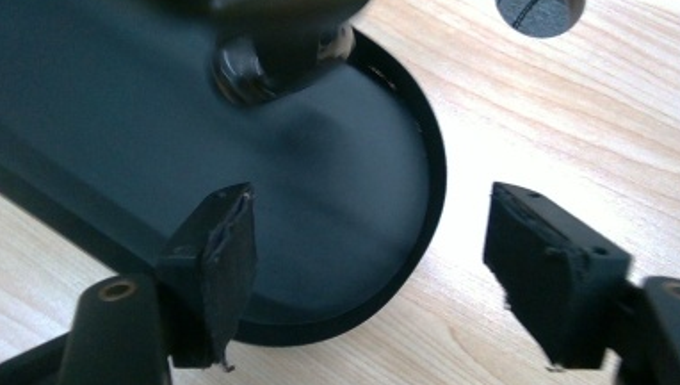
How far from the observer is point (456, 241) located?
7.89 inches

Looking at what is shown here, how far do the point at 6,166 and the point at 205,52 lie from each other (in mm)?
125

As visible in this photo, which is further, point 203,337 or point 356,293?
point 356,293

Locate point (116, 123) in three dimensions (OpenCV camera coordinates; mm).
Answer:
(-122, -37, 208)

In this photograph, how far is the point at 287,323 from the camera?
0.646 ft

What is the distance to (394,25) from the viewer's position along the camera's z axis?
21.1 centimetres

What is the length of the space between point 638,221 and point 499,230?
155 millimetres

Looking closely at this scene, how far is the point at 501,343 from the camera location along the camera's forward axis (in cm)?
19.6

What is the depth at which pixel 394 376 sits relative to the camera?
19.5 cm

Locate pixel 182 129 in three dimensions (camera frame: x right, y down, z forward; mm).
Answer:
(-85, -34, 207)

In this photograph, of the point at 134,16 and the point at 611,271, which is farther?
the point at 134,16

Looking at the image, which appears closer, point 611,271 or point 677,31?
point 611,271

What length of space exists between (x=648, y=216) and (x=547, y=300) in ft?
0.56

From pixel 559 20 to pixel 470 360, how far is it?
18.8cm

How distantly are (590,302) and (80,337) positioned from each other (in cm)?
8.6

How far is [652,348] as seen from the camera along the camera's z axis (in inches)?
2.39

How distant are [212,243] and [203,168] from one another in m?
0.14

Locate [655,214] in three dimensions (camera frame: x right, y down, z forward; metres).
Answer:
(0.164, 0.012, 0.201)

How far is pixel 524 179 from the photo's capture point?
203 millimetres

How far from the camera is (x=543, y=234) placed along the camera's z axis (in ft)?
0.26

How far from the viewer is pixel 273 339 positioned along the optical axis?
0.20m
